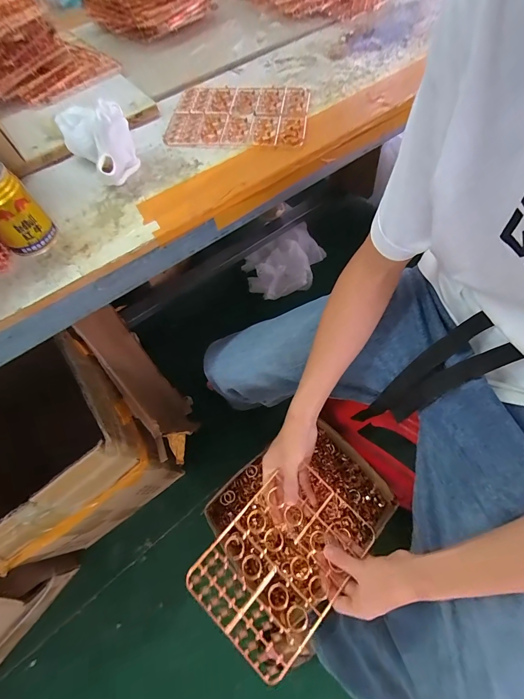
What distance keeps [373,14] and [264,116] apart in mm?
395

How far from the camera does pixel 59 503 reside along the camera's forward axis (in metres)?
0.540

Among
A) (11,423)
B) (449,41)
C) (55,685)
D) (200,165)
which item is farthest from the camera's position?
(55,685)

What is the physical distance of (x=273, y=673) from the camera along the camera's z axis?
38.5 cm

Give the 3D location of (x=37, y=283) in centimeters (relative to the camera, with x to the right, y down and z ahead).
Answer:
(-28.2, -8.2, 38.6)

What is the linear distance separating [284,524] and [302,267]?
2.766ft

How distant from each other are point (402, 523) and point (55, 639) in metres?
0.906

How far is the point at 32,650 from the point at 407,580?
0.954 metres

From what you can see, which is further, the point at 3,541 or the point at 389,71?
the point at 389,71

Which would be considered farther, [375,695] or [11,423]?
[11,423]

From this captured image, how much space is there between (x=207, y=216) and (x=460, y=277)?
336 mm

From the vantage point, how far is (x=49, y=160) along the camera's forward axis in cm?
48.2

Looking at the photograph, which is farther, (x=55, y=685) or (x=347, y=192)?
(x=347, y=192)

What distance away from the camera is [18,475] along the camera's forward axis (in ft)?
2.223

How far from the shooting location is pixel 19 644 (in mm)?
752

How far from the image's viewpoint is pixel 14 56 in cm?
51.4

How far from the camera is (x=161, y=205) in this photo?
44.3 centimetres

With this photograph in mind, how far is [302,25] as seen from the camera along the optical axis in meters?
0.618

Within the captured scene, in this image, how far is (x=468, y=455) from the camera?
37.9 cm

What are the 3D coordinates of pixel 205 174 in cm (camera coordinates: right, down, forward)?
(-8.6, -26.6, 46.6)

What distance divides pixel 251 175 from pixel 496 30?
1.066 ft

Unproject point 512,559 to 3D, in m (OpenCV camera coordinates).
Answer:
(0.262, 0.220, 0.320)

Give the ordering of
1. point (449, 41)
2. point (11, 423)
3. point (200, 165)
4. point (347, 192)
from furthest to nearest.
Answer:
1. point (347, 192)
2. point (11, 423)
3. point (200, 165)
4. point (449, 41)
